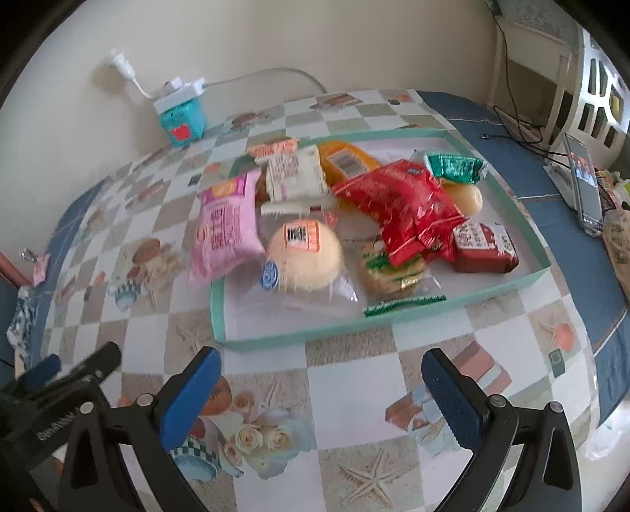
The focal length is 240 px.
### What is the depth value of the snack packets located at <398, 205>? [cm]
16.1 cm

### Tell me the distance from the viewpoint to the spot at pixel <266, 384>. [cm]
16.5 cm

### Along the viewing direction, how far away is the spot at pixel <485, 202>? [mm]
222 mm

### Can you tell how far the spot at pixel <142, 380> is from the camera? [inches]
6.8 in

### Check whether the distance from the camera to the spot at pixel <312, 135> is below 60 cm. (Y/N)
Y

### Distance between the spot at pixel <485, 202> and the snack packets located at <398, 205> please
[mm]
153 mm

